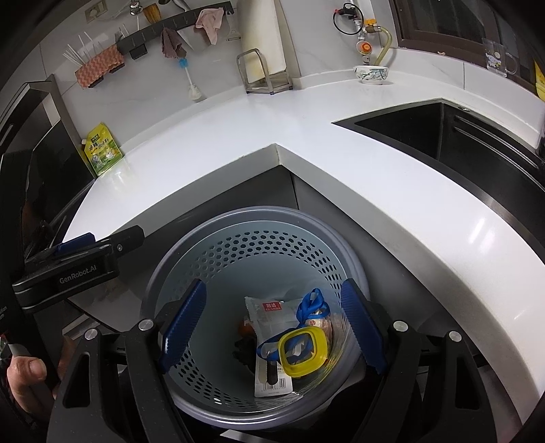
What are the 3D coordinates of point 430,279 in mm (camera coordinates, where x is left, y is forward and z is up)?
(-115, 119, -34)

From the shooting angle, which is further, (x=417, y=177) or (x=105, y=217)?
(x=105, y=217)

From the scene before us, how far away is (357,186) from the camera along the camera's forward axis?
167mm

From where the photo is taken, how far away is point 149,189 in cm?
27.8

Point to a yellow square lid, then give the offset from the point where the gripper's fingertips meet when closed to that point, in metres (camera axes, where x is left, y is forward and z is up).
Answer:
(303, 351), offset (-0.040, 0.126, -0.128)

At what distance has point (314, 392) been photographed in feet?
0.42

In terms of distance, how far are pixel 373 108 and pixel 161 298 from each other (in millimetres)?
470

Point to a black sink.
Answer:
(443, 136)

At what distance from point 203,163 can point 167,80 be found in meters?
0.58

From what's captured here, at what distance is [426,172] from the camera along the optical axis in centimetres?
15.9

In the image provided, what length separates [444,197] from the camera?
0.13m

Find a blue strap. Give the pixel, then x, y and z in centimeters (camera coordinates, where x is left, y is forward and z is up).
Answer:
(310, 303), at (-5.7, 31.0, -11.0)

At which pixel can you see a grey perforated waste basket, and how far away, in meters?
[238,239], 0.314 meters

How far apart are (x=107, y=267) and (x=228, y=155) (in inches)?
8.75

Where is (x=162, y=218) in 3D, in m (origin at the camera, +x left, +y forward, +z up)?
(0.151, 0.256, 0.020)

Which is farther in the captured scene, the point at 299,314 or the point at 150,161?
the point at 150,161

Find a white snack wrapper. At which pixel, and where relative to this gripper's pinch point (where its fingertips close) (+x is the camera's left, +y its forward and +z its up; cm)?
[273,314], offset (0.2, 18.1, -9.0)

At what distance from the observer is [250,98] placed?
1.911 feet

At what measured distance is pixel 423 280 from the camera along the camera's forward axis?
12.7 cm

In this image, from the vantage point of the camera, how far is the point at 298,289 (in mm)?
356

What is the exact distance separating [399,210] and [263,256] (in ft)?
0.78

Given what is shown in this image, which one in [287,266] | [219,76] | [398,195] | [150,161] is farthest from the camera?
[219,76]
